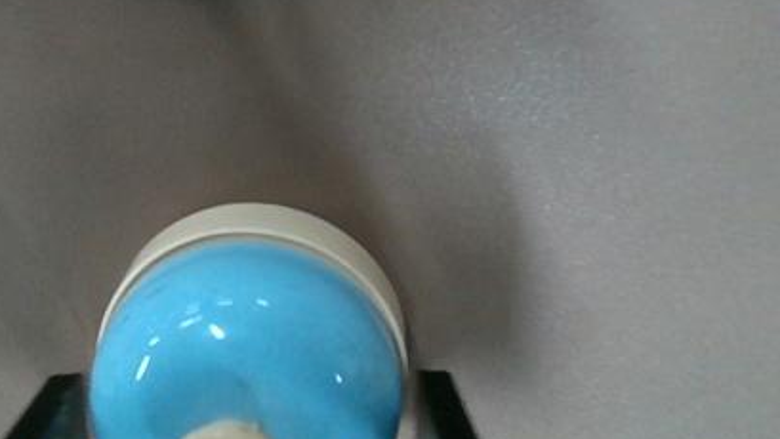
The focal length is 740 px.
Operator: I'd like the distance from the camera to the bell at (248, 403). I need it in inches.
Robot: 4.6 inches
